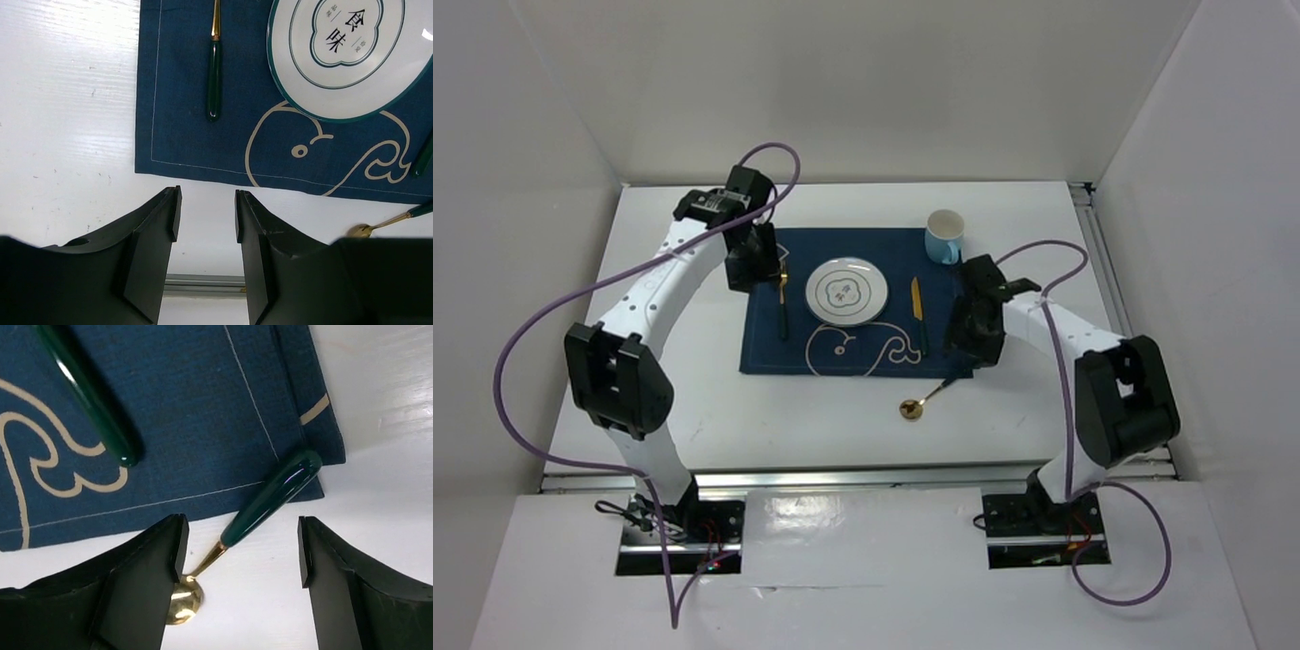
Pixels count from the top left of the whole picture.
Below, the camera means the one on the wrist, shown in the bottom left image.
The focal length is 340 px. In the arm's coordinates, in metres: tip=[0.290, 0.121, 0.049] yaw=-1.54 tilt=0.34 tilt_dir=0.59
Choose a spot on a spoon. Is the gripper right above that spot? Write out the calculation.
Spoon: at (269, 498)
Where the gripper would land: (256, 481)
Error right in the picture ≈ 0.009 m
Error up in the picture ≈ -0.004 m
Picture right, in the arm's axes = (cos(yaw), sin(yaw)) = (cos(-1.54), sin(-1.54)) = (0.031, -1.000)
Picture up, in the arm's axes = (-sin(yaw), cos(yaw)) = (1.000, 0.031)
Move = error right × picture right + error up × picture up = 0.009 × (0.031, -1.000) + (-0.004) × (1.000, 0.031) = (-0.004, -0.009) m
Target = tip + move = (0.290, 0.121) + (-0.004, -0.009) = (0.286, 0.112) m
Distance to move = √((-0.004)² + (-0.009)²) = 0.010 m
Lined up (within 0.02 m)? 0.010 < 0.02, so yes
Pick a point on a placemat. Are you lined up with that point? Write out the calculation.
Placemat: at (186, 379)
Where the gripper would land: (256, 481)
Error right in the picture ≈ -0.032 m
Error up in the picture ≈ 0.052 m
Picture right, in the arm's axes = (cos(yaw), sin(yaw)) = (cos(-1.54), sin(-1.54)) = (0.031, -1.000)
Picture up, in the arm's axes = (-sin(yaw), cos(yaw)) = (1.000, 0.031)
Move = error right × picture right + error up × picture up = -0.032 × (0.031, -1.000) + 0.052 × (1.000, 0.031) = (0.051, 0.034) m
Target = tip + move = (0.290, 0.121) + (0.051, 0.034) = (0.341, 0.155) m
Distance to move = √(0.051² + 0.034²) = 0.061 m
Lined up (within 0.02 m)? 0.061 ≥ 0.02, so no
